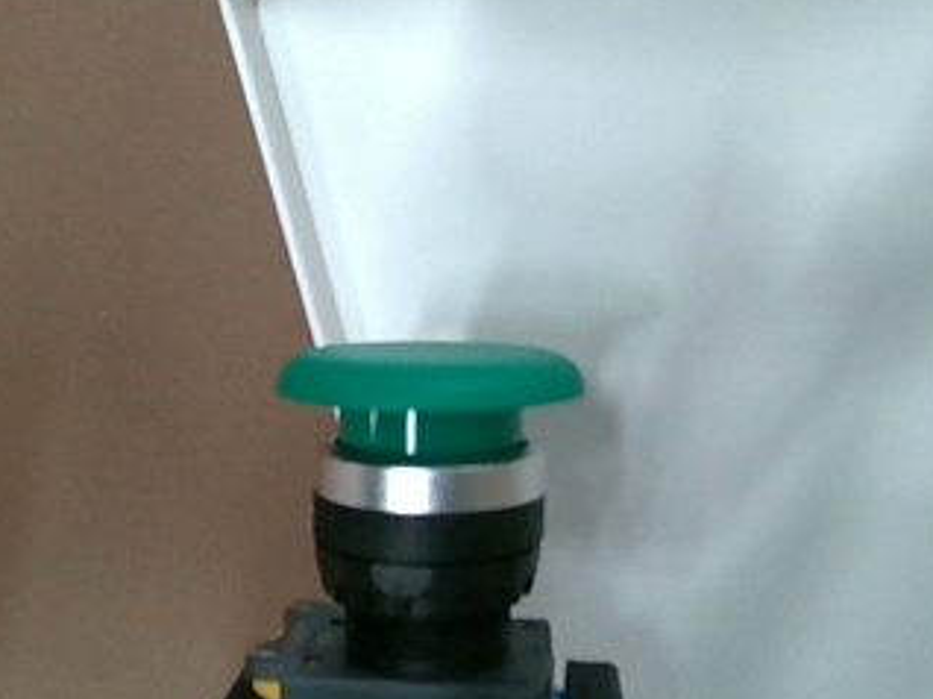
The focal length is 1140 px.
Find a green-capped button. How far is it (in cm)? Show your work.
Location: (421, 400)
Edge pixels: (294, 402), (564, 402)
Size in the image = 564 - 294 = 270 px
Physical size ≈ 3.5 cm
Distance from the camera = focal length × physical size / size in the image = 1140 × 3.5 / 270 = 14.8 cm
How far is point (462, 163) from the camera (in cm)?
18.6
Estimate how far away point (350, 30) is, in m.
0.179
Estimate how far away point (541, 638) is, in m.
0.154
